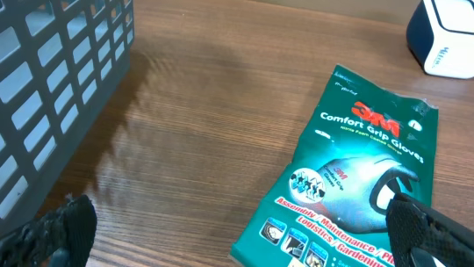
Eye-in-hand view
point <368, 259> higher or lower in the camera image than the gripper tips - lower
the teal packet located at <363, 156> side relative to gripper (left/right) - right
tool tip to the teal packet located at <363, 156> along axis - 16cm
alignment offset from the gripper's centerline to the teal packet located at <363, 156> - right 12cm; down 9cm
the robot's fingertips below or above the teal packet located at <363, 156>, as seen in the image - below
